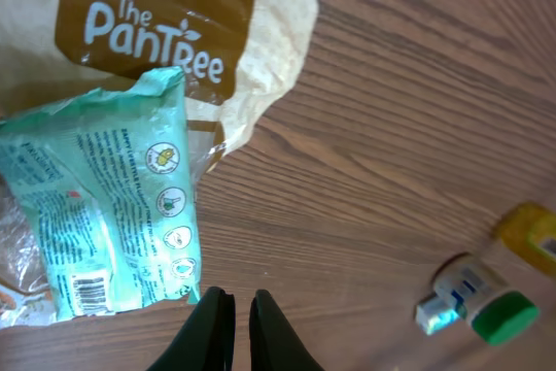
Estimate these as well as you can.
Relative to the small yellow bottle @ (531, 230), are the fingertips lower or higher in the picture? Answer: The fingertips are lower in the picture.
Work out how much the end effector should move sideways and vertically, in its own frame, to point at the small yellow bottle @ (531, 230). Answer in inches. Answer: It's 13.2 inches right and 5.5 inches down.
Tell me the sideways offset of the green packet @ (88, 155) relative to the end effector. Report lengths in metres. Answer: Approximately 0.053 metres left.
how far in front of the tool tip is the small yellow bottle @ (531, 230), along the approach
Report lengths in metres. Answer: 0.247 metres more.
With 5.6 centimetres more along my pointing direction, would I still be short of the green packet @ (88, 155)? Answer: No
